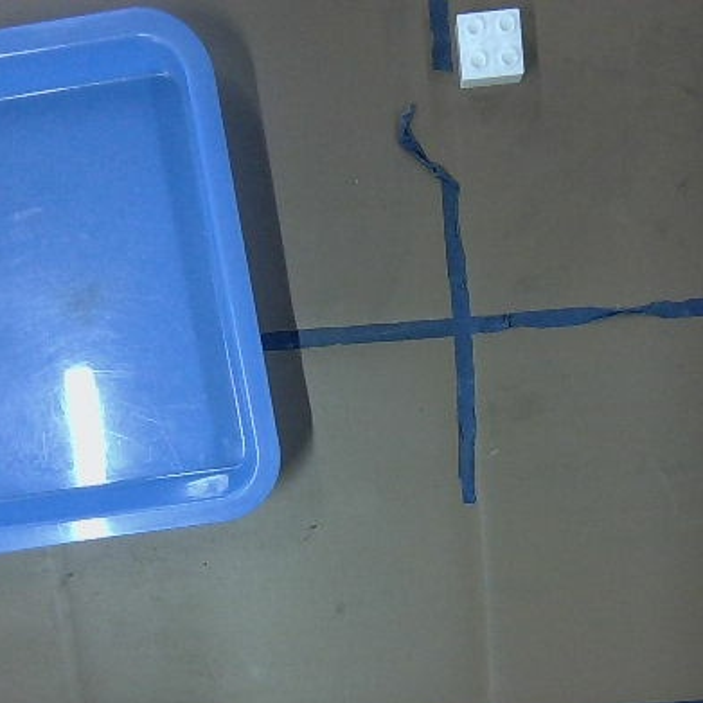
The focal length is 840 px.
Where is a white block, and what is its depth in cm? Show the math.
Pixel: (489, 36)
Opposite edges: (459, 51), (521, 44)
Span in the image = sqrt((521 - 459)^2 + (51 - 44)^2) = 62 px
Physical span ≈ 3.1 cm
Depth = focal length * physical span / span in the image = 840 * 3.1 / 62 = 42.0 cm
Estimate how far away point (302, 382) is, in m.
0.470
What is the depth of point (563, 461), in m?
0.477
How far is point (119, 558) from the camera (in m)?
0.490
